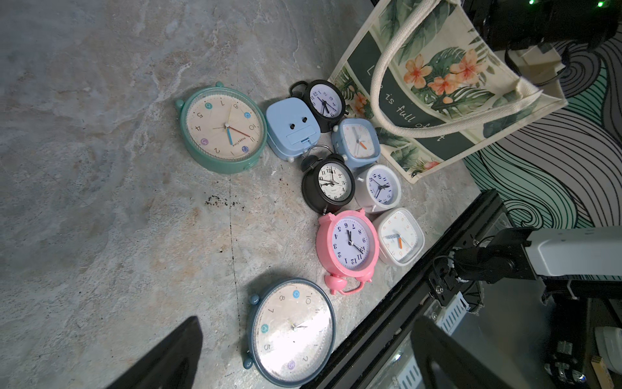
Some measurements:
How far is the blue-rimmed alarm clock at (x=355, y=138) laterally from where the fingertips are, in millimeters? Approximately 98 millimeters right.
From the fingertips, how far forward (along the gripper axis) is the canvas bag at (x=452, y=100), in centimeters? Approx. 30.3 centimeters.
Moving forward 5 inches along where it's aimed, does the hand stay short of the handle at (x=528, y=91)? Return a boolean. True
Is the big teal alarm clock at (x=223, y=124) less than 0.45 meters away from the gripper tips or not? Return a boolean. True
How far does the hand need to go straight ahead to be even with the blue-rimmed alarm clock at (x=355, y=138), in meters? 0.382 meters or so.
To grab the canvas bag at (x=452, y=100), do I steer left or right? That's right.
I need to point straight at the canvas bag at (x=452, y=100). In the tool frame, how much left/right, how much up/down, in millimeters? It's 226 millimeters right and 63 millimeters up.
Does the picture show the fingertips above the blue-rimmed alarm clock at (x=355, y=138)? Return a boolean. False.
